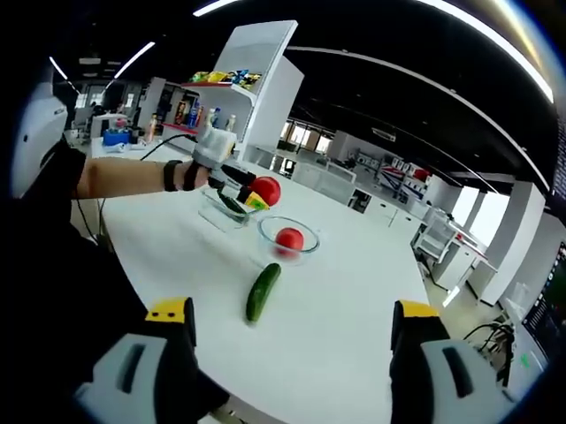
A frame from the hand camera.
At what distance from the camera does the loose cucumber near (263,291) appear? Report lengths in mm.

About 312 millimeters

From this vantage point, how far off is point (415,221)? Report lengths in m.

About 2.10 meters

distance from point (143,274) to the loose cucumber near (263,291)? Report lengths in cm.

About 24 centimeters

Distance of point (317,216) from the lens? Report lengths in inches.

About 33 inches

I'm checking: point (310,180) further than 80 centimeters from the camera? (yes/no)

Yes

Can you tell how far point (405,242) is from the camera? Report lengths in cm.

About 95 centimeters

